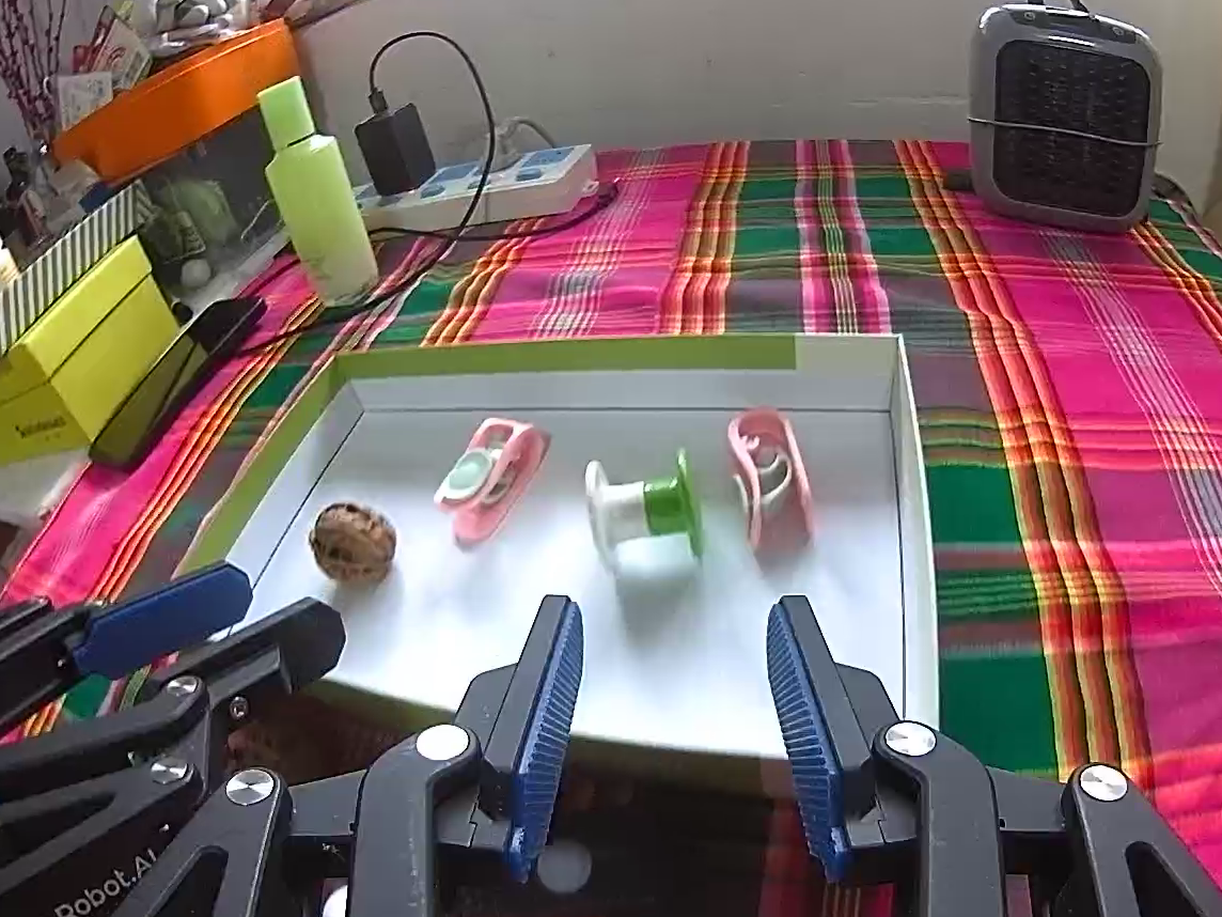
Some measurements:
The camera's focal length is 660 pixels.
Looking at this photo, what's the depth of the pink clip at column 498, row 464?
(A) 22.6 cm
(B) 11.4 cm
A
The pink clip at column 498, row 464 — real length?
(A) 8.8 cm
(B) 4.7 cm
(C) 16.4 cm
B
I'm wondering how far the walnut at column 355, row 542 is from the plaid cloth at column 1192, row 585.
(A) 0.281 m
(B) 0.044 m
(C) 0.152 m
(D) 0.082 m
A
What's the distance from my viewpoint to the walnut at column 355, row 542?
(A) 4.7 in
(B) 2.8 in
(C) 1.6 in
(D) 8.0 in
D
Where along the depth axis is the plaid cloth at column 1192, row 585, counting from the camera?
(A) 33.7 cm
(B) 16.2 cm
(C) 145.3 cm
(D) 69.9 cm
B
